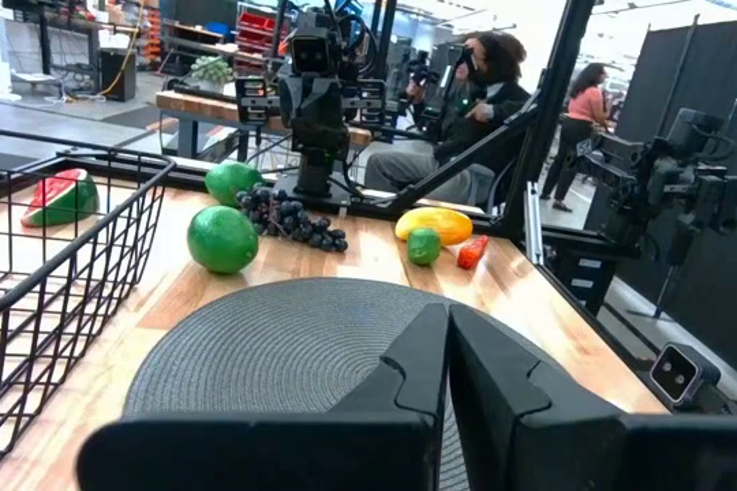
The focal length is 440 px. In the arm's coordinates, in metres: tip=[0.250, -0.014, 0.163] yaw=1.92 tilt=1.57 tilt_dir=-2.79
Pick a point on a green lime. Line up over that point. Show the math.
Green lime: pixel (221, 233)
Going straight down, the gripper lands: below the image
Gap right in the image ≈ -0.191 m
Gap up in the image ≈ 0.341 m
Image right, in the arm's axes = (cos(yaw), sin(yaw)) = (cos(1.92), sin(1.92)) = (-0.342, 0.940)
Image up, in the arm's axes = (-sin(yaw), cos(yaw)) = (-0.940, -0.342)
Move = gap right * image right + gap up * image up = -0.191 * (-0.342, 0.940) + 0.341 * (-0.940, -0.342) = (-0.255, -0.296) m
Goal = tip + move = (0.250, -0.014) + (-0.255, -0.296) = (-0.005, -0.310) m
Length of the move = sqrt((-0.255)^2 + (-0.296)^2) = 0.391 m
Lined up to begin with (within 0.02 m)? 0.391 >= 0.02, so no
